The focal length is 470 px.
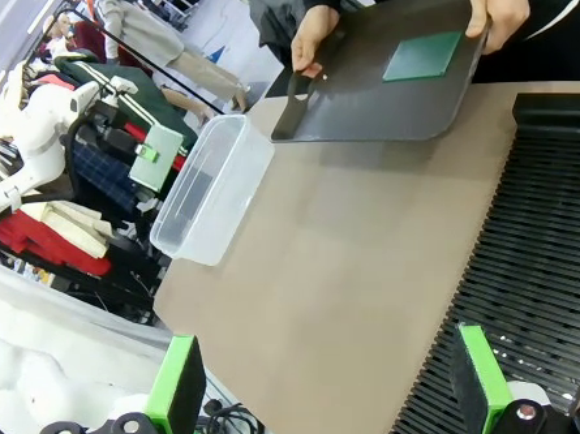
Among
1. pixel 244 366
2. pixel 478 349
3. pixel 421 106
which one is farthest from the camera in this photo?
pixel 244 366

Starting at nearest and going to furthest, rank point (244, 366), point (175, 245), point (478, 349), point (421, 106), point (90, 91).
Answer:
point (478, 349), point (421, 106), point (244, 366), point (90, 91), point (175, 245)

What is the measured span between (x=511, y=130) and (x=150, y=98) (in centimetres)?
171.5

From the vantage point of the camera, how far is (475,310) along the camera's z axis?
1.569ft

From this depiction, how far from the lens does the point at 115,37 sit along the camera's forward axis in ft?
9.853

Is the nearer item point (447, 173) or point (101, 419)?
point (447, 173)

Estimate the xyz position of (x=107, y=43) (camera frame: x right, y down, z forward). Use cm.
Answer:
(-134.4, -124.8, 309.8)

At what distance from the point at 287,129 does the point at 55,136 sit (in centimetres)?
49.5

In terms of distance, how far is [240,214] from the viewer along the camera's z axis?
0.972 metres

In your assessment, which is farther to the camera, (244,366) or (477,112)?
(244,366)

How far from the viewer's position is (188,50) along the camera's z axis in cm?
340.6

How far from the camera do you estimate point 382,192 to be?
70.4 centimetres

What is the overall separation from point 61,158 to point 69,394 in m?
0.499

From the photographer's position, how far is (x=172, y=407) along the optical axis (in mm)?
106

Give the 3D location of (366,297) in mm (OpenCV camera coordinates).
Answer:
(105, 112, 636)

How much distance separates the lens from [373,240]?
2.216ft

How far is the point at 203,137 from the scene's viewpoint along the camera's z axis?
1.076 meters

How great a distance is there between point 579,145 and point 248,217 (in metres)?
0.665

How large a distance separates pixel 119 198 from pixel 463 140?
1.749m

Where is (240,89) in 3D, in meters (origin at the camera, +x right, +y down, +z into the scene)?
(-0.401, -1.012, 3.640)

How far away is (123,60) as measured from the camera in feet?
10.628

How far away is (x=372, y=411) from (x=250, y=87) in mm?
3636
